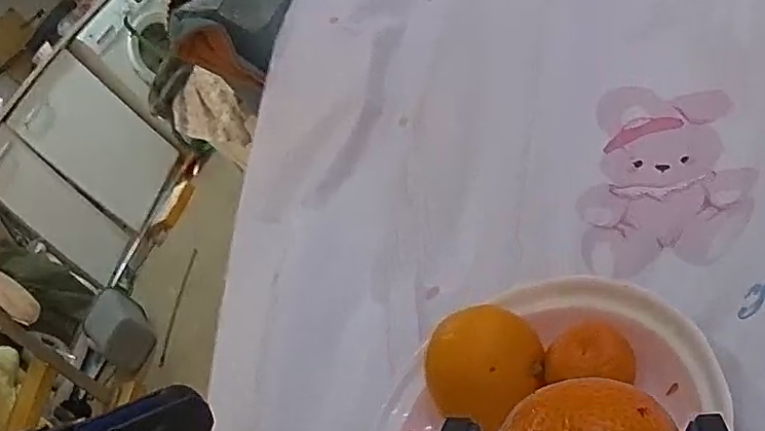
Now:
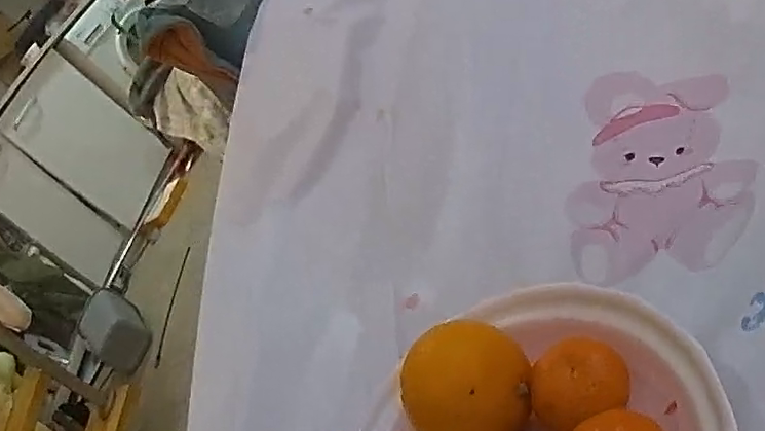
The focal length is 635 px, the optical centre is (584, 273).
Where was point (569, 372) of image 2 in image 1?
[580, 354]
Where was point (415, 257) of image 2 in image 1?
[435, 253]
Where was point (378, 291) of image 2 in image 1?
[399, 283]
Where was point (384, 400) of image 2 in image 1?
[407, 378]
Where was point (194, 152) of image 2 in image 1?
[204, 156]
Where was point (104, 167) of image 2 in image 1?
[112, 167]
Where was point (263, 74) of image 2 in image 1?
[289, 78]
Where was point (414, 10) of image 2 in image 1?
[434, 23]
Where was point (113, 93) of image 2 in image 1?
[123, 94]
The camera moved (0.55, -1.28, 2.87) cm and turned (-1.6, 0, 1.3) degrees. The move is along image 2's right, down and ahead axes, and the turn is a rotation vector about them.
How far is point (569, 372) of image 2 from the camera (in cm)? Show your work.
Match in image 1: (580, 354)
Lens distortion: small
Without the rotation = (580, 354) rotated by (1.6, 0, -1.3) degrees = (582, 336)
Shift in y = 336 − 372 = -36 px
Pixels from centre = 336 − 273 = 63 px
Depth = (focal length × move down − pixels from centre × move ahead) / shift = (635 × (-1.28) − 63 × 2.87) / (-36) = (-812.8 − 180.81) / (-36) = -993.61 / (-36) = 27.6 cm
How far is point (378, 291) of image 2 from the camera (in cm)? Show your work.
Match in image 1: (399, 283)
Lens distortion: too large to triangulate
Estimated depth ≈ 38.0 cm
